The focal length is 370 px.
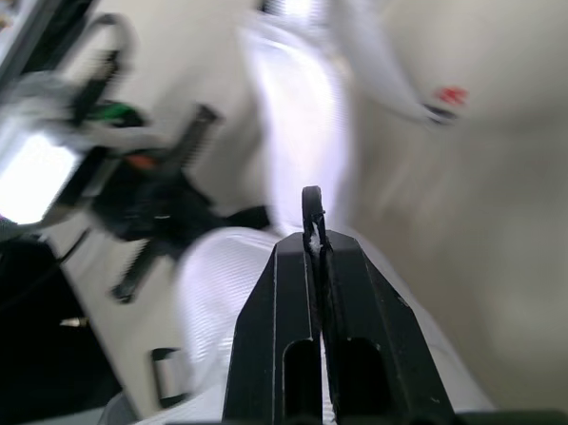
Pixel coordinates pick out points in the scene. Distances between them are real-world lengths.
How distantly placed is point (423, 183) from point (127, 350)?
0.685 ft

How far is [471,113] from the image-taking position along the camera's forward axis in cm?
16.7

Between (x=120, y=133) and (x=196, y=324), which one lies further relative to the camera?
(x=120, y=133)

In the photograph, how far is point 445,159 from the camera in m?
0.167

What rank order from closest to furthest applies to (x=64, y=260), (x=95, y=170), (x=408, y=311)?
(x=408, y=311) → (x=95, y=170) → (x=64, y=260)

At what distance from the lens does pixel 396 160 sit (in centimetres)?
18.0

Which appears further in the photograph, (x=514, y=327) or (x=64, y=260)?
(x=64, y=260)

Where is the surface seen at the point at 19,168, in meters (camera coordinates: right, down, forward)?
(-0.101, -0.017, 0.142)

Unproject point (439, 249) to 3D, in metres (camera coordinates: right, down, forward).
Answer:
(0.065, 0.016, 0.155)

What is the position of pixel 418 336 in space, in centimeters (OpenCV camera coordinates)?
(2.3, 2.2, 6.5)

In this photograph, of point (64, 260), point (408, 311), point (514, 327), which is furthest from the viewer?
point (64, 260)

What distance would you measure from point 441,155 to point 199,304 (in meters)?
0.125

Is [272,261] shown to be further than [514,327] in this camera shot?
No

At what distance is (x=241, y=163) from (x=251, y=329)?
0.188 metres

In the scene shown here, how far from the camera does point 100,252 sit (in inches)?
12.11

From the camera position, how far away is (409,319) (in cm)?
6.7

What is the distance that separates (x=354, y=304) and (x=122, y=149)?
16.5 centimetres

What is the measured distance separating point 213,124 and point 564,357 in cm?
17.9

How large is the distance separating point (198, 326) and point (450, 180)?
0.404 ft

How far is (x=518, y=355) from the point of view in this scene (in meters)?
0.129

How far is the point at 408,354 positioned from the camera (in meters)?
0.061

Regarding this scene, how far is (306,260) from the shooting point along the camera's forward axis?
0.079 meters

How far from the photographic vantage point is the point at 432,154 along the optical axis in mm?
171
